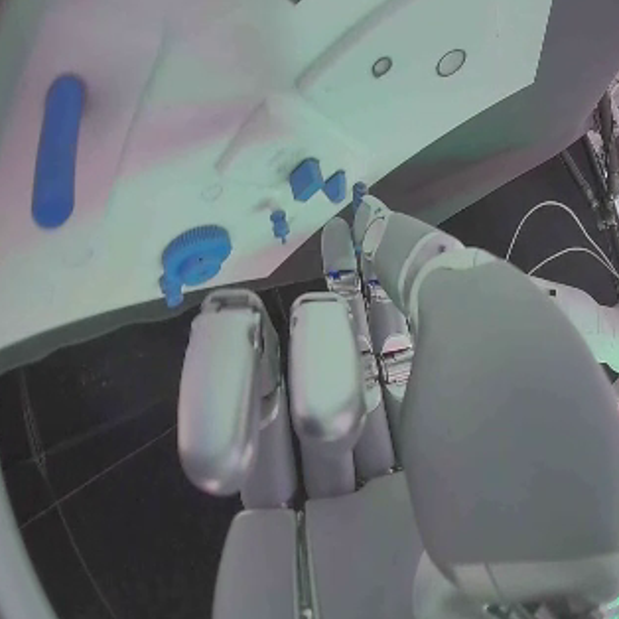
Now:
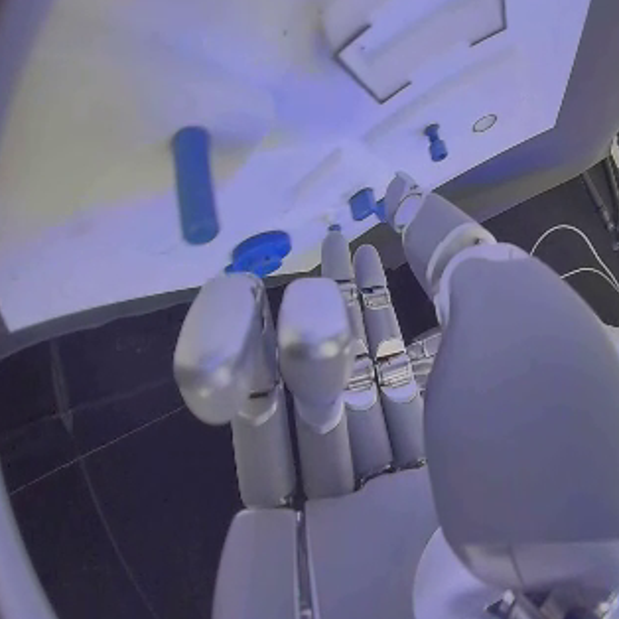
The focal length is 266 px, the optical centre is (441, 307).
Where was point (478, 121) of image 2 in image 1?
[442, 58]
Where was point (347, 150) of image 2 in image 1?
[275, 103]
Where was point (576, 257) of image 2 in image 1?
[564, 236]
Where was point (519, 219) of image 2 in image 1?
[498, 201]
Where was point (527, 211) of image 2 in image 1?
[506, 196]
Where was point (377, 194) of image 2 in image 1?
[324, 168]
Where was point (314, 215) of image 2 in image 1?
[252, 203]
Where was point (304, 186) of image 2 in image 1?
[229, 159]
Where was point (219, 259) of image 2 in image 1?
[148, 267]
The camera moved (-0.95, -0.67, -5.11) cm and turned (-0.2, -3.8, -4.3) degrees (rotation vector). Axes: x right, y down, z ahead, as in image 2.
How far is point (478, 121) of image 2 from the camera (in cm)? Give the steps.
Match in image 1: (442, 58)
Lens distortion: too large to triangulate
Estimated depth ≈ 19.7 cm
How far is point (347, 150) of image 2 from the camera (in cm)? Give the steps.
Match in image 1: (275, 103)
Lens distortion: too large to triangulate
Estimated depth ≈ 16.6 cm
